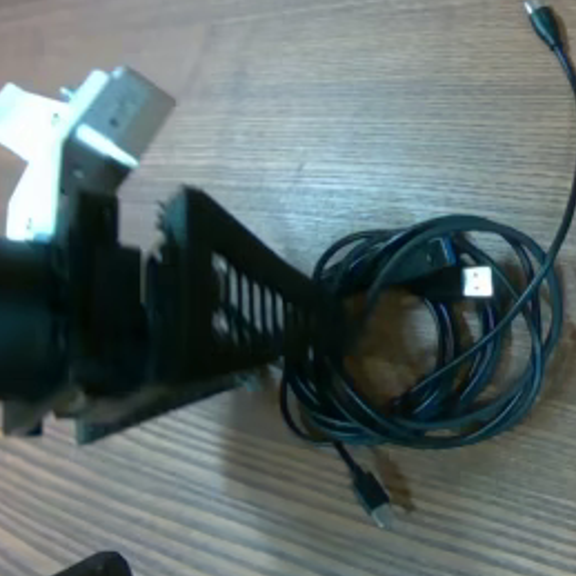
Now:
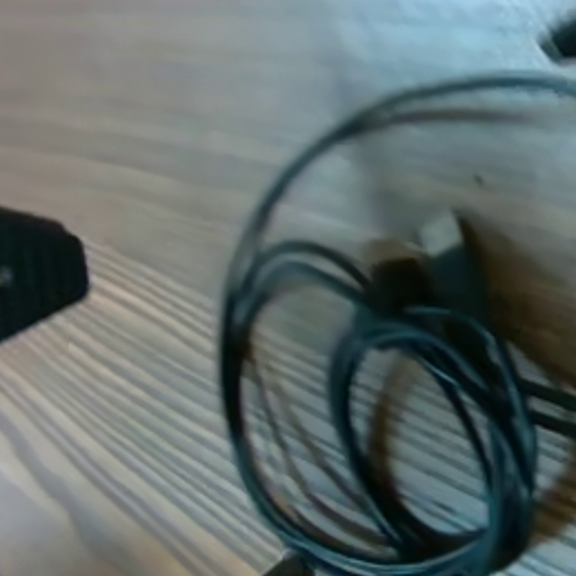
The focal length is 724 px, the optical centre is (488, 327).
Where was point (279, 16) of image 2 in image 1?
[249, 212]
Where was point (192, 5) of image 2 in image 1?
hidden
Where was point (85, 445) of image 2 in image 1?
[7, 546]
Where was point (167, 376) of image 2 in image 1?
[110, 471]
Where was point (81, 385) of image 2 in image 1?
[15, 491]
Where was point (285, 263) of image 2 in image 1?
hidden
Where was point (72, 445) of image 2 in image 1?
out of view
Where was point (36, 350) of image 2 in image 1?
out of view
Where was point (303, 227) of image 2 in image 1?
hidden
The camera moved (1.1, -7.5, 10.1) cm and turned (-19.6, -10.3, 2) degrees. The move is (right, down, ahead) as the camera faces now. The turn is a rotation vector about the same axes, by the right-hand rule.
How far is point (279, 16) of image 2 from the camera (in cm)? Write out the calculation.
Same point in image 1: (249, 212)
Lens distortion: small
With the camera's turn undone = (249, 212) rotated by (19.6, 10.3, -2) degrees = (360, -49)
Parallax in x = 360 - 279 = 81 px
Pixels from centre = 360 - 488 = -128 px
Depth = (focal length * move right - pixels from centre * move ahead) / parallax = (724 * 1.1 - (-128) * 10.1) / 81 = (796.4 - (-1292.8)) / 81 = 2089.2 / 81 = 25.8 cm
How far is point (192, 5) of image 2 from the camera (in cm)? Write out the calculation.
Same point in image 1: hidden, so can't triangulate
Depth by eye: about 28.1 cm
